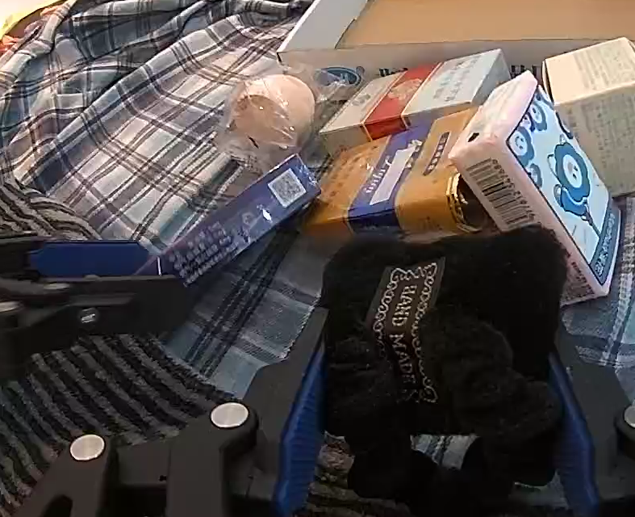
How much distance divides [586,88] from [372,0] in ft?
0.909

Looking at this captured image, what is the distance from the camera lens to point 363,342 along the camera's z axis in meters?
0.104

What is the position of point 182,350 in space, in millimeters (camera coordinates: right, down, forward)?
(-62, 42, 216)

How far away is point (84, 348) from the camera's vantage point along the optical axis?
18.5 cm

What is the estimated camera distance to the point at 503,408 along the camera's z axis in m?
0.085

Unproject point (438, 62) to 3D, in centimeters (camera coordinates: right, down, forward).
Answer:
(6.3, -10.6, 24.9)

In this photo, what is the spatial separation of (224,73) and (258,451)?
365 millimetres

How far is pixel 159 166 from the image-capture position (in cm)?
32.4

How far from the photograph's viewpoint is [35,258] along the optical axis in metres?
0.207

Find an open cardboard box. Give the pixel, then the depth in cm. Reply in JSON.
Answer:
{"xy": [503, 1], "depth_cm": 31.7}

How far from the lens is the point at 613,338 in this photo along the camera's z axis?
146mm

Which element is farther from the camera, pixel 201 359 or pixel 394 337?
pixel 201 359

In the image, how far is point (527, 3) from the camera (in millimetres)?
307

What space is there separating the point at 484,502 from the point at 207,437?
62mm

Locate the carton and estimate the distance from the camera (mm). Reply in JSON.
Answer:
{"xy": [238, 228], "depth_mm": 197}

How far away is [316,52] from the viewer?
0.277m

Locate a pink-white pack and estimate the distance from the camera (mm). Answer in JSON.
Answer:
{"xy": [544, 180], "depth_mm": 138}

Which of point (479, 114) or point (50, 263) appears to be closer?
point (479, 114)

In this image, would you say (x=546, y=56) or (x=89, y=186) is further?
(x=89, y=186)

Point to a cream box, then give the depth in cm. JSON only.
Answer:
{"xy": [616, 115], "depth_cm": 15.6}

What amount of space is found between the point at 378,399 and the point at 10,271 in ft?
0.596
